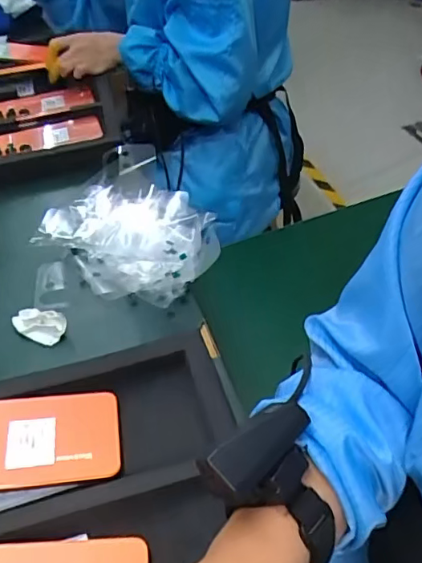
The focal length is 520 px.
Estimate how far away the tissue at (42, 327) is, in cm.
53.4
